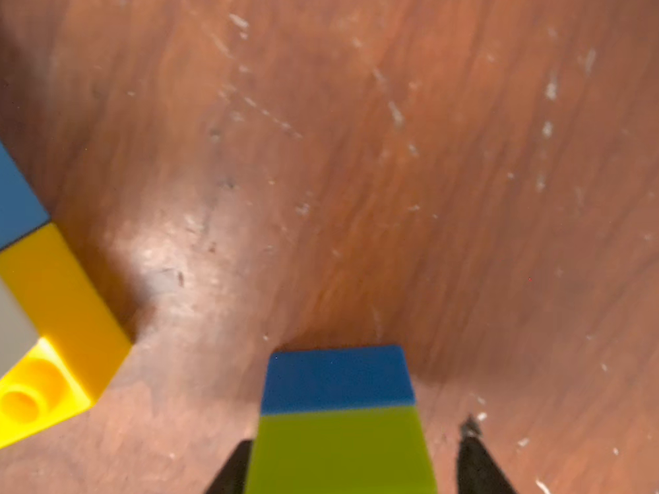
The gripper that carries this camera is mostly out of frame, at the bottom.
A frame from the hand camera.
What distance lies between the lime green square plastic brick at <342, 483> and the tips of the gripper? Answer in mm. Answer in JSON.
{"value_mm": 27}

